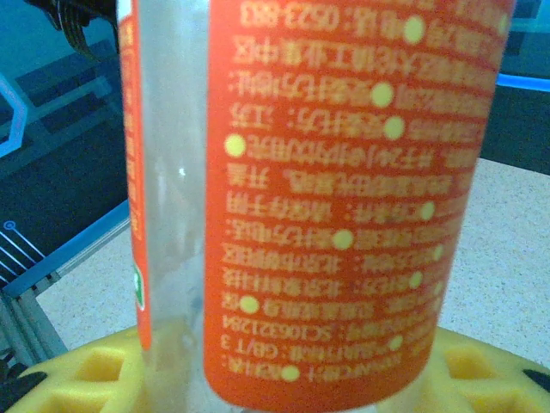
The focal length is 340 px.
Say the depth of the point at column 424, row 339. -> 64 millimeters.
camera to the label at column 344, row 172 distance pls -> 50 millimeters.
What's the distance from my viewpoint to the point at column 474, row 357? -> 68 millimeters.
How far off is the point at column 492, row 365 from whoever took this picture? -> 64 millimeters.
